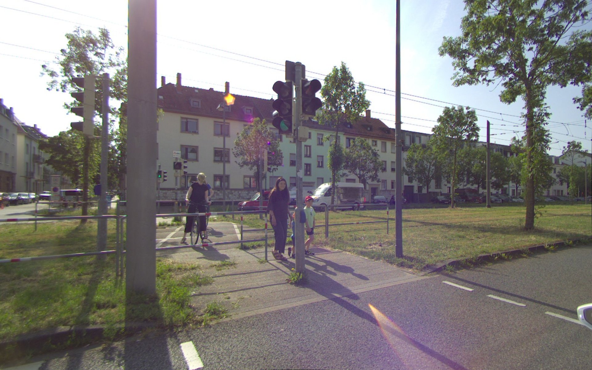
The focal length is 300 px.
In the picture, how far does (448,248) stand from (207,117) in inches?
1339

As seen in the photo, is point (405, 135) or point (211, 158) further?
point (405, 135)

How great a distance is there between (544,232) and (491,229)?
1.37 metres

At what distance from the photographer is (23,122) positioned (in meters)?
55.1

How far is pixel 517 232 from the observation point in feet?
30.6

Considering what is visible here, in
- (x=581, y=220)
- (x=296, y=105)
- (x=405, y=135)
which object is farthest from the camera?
(x=405, y=135)

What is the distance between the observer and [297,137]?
4.97 metres

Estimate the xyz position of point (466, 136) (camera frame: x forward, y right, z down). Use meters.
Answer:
(25.59, 14.15, -4.13)

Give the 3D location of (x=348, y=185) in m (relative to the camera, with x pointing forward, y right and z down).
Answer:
(27.21, 4.49, -0.15)

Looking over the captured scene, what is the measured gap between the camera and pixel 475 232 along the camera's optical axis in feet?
30.8

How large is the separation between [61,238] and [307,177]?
119ft

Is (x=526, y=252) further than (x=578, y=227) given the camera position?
No

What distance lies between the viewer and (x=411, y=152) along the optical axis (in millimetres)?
44875

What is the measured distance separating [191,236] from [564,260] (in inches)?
345

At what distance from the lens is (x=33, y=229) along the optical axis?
32.4ft

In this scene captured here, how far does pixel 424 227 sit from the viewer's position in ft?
36.4

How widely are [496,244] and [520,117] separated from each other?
5.71m

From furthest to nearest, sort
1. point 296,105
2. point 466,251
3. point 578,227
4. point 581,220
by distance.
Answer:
point 581,220, point 578,227, point 466,251, point 296,105

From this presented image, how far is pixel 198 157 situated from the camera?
3569cm

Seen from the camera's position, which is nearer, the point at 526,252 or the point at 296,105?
the point at 296,105

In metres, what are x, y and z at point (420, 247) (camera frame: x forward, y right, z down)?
(6.93, 2.78, 1.31)

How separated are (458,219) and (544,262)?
860cm

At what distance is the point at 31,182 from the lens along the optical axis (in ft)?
192
